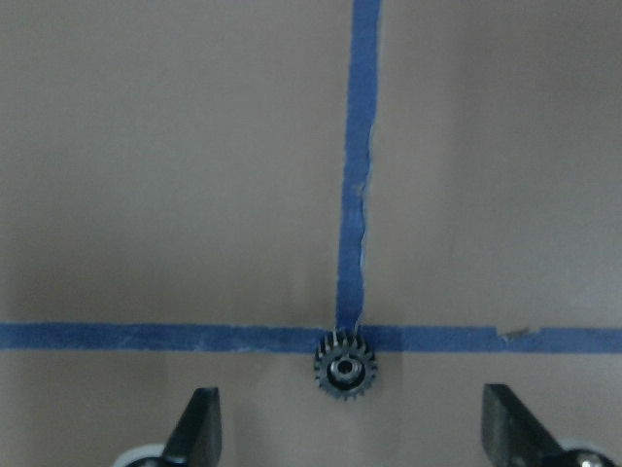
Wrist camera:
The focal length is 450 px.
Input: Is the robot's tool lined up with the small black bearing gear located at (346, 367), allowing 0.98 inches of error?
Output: yep
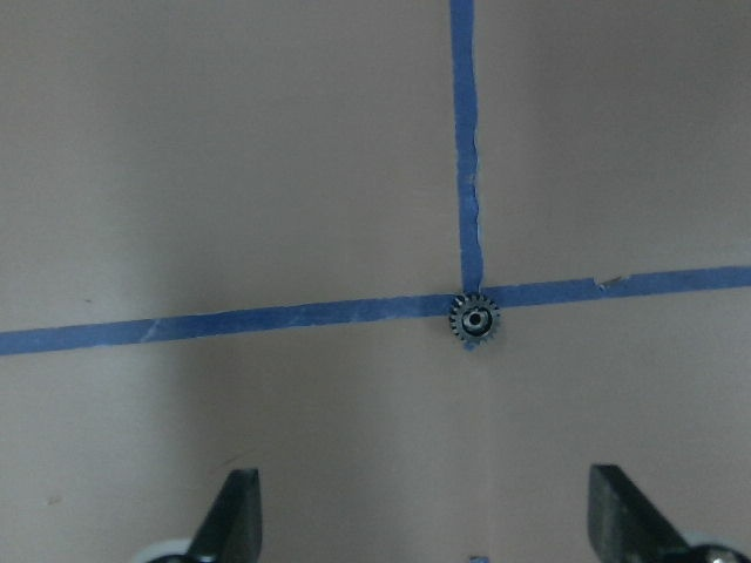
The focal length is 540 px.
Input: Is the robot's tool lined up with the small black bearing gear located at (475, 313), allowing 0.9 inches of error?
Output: nope
